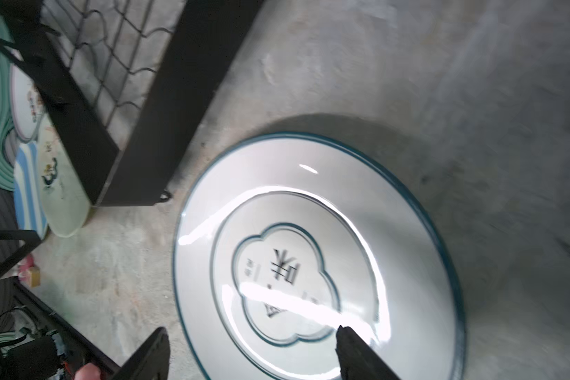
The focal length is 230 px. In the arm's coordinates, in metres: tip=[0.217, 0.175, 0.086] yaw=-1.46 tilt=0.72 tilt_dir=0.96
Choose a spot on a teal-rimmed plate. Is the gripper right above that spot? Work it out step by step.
Teal-rimmed plate: at (315, 267)
Going straight down, the gripper lands at: (314, 280)
Gap right in the image ~ 0.001 m
Gap up in the image ~ 0.008 m
Image right, in the arm's axes = (cos(yaw), sin(yaw)) = (cos(-1.46), sin(-1.46)) = (0.111, -0.994)
Image up, in the arm's axes = (-sin(yaw), cos(yaw)) = (0.994, 0.111)
Move = gap right * image right + gap up * image up = 0.001 * (0.111, -0.994) + 0.008 * (0.994, 0.111) = (0.008, 0.000) m
Goal = tip + move = (0.217, 0.175) + (0.008, 0.000) = (0.225, 0.175) m
Length of the move = sqrt(0.008**2 + 0.000**2) = 0.008 m
Lined up (within 0.02 m)? 0.008 < 0.02, so yes
